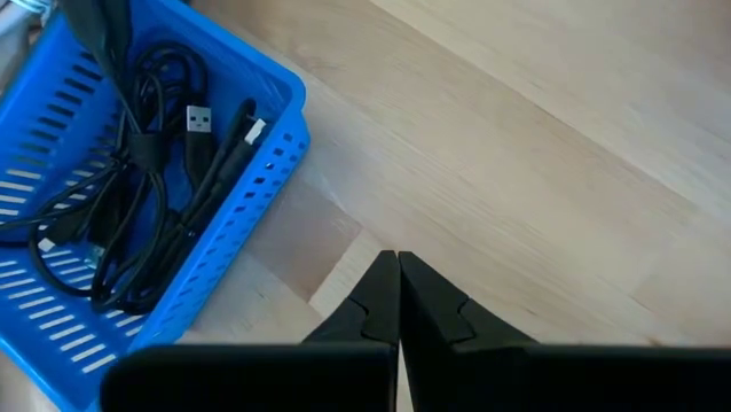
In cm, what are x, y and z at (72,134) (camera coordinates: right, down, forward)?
(-14.3, -3.5, 17.9)

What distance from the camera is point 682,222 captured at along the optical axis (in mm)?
158

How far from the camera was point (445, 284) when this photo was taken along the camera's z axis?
0.272ft

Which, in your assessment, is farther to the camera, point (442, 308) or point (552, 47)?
point (552, 47)

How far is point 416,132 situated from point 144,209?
0.139m

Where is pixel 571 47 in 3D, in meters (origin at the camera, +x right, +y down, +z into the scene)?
(0.094, -0.073, 0.170)

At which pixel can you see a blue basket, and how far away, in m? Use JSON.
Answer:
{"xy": [249, 175], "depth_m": 0.136}

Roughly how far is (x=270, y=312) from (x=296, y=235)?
0.135ft

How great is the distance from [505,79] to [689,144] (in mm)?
81

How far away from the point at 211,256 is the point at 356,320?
10.6cm

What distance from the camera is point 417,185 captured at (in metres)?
0.179

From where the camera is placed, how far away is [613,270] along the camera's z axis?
162mm

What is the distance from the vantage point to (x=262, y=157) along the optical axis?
136mm

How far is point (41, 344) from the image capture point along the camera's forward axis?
15.3cm

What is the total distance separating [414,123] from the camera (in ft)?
0.595

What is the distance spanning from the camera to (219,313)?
0.194m
